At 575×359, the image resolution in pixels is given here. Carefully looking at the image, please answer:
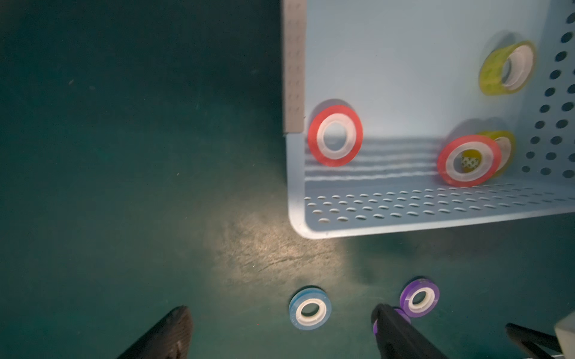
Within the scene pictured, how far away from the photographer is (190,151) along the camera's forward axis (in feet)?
0.619

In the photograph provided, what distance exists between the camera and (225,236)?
21.7 cm

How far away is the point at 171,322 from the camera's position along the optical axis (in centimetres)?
7.9

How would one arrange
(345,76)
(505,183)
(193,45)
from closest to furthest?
(193,45) < (345,76) < (505,183)

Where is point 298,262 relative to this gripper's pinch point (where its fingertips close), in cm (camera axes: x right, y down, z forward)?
(1.7, 3.1, 14.5)

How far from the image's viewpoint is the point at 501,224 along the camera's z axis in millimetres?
274

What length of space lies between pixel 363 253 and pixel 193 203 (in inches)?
8.11

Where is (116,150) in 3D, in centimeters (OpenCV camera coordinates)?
(-14.9, -3.3, 17.9)

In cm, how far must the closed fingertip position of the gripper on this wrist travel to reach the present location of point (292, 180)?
6.3

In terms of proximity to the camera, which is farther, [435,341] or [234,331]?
[435,341]

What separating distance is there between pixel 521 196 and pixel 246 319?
1.061 feet

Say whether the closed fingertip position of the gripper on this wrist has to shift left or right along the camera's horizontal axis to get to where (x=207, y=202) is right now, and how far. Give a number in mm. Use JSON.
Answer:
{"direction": "left", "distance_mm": 78}

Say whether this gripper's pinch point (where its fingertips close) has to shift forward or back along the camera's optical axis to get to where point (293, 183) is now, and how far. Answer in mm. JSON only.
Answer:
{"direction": "forward", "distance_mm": 31}

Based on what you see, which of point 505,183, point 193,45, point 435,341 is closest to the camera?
point 193,45

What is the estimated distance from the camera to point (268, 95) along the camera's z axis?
186mm

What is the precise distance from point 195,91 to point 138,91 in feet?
0.151

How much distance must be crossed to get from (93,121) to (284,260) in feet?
0.720

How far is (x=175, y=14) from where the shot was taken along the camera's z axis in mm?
159

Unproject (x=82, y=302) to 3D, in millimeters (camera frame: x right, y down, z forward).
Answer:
(-214, 111, 212)

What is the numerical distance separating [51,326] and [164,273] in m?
0.132

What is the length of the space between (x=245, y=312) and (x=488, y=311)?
0.383 metres

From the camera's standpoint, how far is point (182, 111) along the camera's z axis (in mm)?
179

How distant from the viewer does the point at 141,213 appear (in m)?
0.197

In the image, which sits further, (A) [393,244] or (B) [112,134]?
(A) [393,244]

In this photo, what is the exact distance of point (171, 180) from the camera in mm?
193

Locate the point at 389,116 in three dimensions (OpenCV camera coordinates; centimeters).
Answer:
(10.9, -7.0, 20.7)

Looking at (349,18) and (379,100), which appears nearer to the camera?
(349,18)
